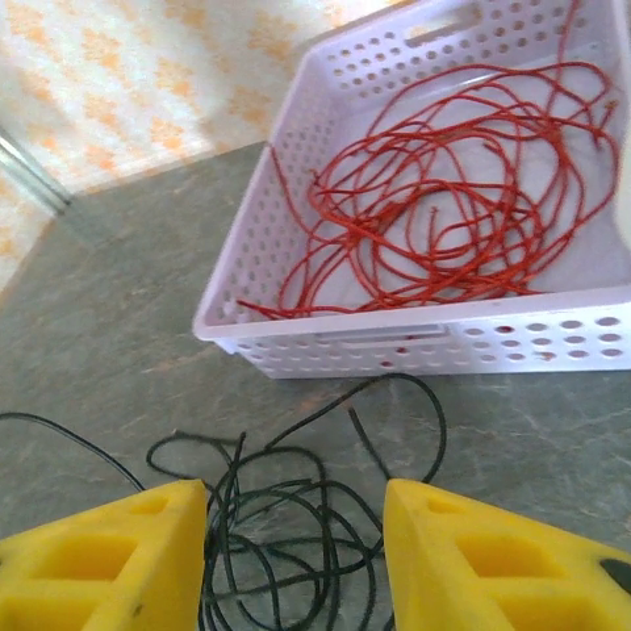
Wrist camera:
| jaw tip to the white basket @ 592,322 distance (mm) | 194 |
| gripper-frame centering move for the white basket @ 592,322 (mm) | right by 134 / down by 33 |
